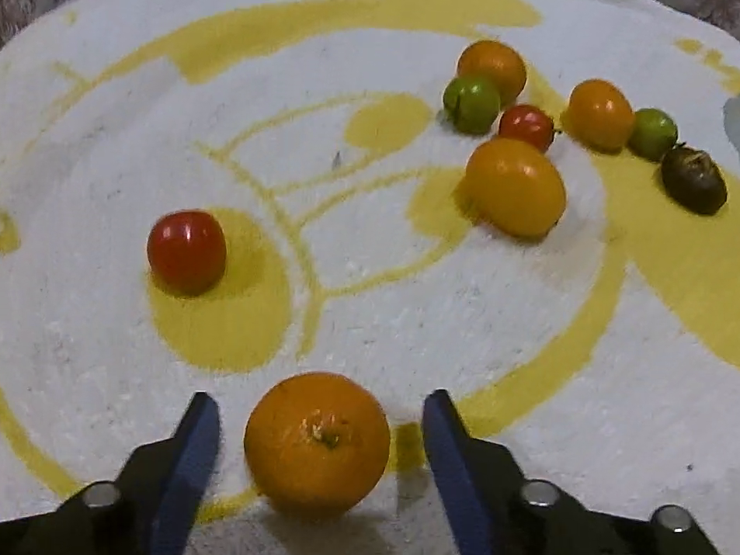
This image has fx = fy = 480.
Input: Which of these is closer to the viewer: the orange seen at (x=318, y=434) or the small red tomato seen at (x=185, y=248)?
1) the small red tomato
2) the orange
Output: 2
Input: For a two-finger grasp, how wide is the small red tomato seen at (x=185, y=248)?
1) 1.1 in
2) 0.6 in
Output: 1
